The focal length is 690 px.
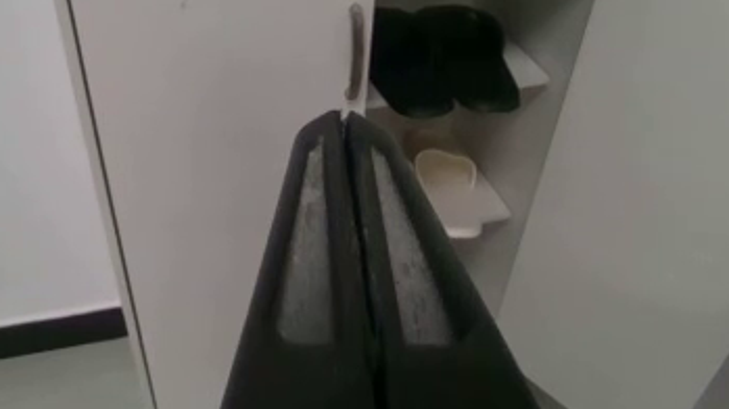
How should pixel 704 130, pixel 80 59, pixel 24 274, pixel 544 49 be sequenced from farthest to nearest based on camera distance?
pixel 24 274
pixel 544 49
pixel 704 130
pixel 80 59

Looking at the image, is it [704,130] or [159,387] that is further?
[159,387]

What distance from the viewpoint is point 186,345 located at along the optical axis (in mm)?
742

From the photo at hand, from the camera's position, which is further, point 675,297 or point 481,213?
point 481,213

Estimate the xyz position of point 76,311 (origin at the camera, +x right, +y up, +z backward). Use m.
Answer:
(-0.451, -0.169, -1.036)

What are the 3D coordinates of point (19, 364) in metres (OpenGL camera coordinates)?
(-0.544, -0.253, -1.038)

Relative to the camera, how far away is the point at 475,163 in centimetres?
96.5

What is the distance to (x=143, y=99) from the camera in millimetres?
521

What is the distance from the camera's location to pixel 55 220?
0.91m

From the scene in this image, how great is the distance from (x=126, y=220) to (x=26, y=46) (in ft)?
0.98

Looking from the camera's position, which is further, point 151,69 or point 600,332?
point 600,332

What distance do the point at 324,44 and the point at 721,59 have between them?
325 mm

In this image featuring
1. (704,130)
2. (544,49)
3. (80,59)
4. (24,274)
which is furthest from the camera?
(24,274)

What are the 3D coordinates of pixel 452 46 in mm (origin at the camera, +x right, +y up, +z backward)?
(95, 175, -761)

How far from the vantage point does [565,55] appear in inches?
28.54

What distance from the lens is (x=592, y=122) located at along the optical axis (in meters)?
0.70

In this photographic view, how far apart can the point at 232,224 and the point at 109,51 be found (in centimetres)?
21.9

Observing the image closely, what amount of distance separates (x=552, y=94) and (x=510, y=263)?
24.5 cm

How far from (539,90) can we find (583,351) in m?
0.32

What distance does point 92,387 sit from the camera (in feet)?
3.38

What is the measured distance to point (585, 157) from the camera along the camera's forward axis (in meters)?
0.73

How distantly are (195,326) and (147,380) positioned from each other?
95mm

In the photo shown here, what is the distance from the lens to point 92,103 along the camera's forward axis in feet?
1.66
